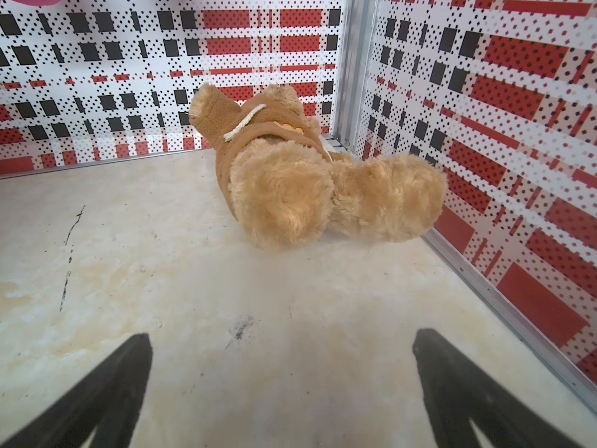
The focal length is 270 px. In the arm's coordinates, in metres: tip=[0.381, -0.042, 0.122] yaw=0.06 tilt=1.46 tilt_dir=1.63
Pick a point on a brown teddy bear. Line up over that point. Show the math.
Brown teddy bear: at (295, 189)
Where the gripper would land: below the image
Gap right in the image ≈ 0.007 m
Gap up in the image ≈ 0.088 m
Image right, in the arm's axes = (cos(yaw), sin(yaw)) = (cos(0.06), sin(0.06)) = (0.998, 0.060)
Image up, in the arm's axes = (-sin(yaw), cos(yaw)) = (-0.060, 0.998)
Move = gap right × image right + gap up × image up = 0.007 × (0.998, 0.060) + 0.088 × (-0.060, 0.998) = (0.002, 0.088) m
Goal = tip + move = (0.381, -0.042) + (0.002, 0.088) = (0.383, 0.046) m
Distance to move = √(0.002² + 0.088²) = 0.088 m
Lined up to begin with (within 0.02 m)? 0.088 ≥ 0.02, so no
